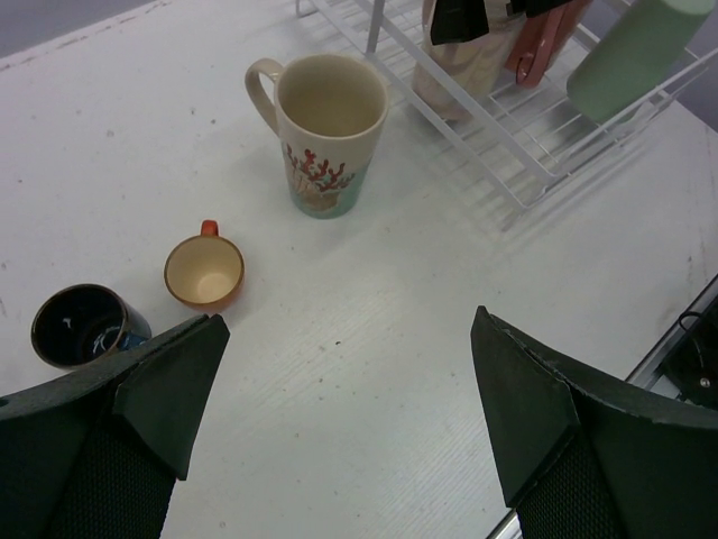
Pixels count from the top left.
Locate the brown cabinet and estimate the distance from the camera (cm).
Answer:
brown cabinet not found
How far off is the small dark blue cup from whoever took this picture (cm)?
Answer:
34.2
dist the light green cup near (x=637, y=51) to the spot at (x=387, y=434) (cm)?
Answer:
43.8
